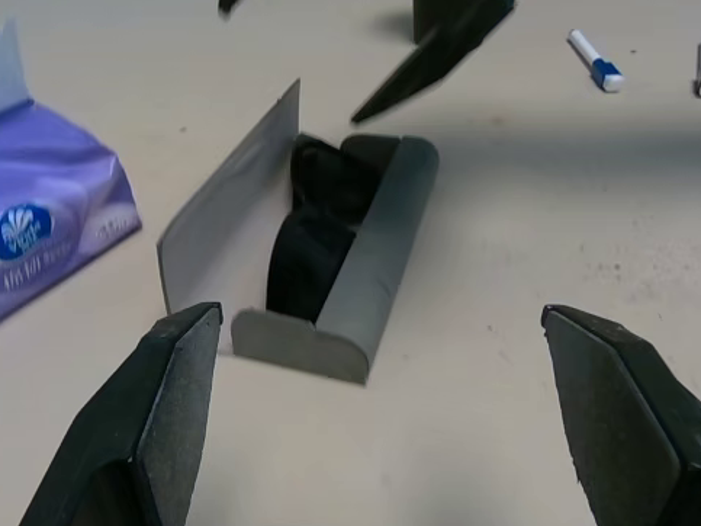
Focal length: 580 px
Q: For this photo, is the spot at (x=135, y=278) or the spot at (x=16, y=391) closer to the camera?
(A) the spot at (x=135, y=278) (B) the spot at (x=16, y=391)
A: B
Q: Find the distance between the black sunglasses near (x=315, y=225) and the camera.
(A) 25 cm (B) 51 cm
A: A
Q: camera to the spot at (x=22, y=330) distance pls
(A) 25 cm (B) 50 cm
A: A
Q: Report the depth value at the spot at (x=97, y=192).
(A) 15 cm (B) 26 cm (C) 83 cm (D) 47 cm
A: B
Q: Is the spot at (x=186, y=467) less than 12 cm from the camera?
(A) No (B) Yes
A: B
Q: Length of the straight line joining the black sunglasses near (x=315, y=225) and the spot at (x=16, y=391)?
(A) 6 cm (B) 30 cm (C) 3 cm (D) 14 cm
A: D
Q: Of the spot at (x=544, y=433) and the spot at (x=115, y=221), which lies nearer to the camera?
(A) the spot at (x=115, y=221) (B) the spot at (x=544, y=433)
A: B
